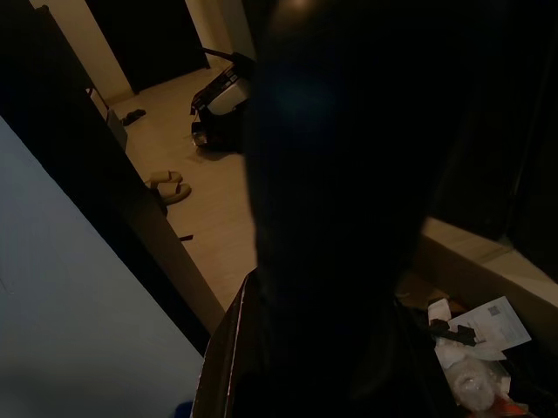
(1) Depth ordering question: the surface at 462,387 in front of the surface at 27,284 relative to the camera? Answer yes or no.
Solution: No.
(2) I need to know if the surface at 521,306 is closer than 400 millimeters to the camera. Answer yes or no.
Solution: No.
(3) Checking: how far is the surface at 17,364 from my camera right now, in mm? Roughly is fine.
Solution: 426 millimeters.
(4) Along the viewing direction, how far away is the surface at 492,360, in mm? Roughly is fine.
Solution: 621 millimeters.
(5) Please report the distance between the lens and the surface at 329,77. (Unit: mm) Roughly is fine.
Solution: 54 millimeters.
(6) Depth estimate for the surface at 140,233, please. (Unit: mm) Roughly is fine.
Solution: 391 millimeters.
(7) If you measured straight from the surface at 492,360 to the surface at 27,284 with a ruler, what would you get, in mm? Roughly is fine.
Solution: 716 millimeters.
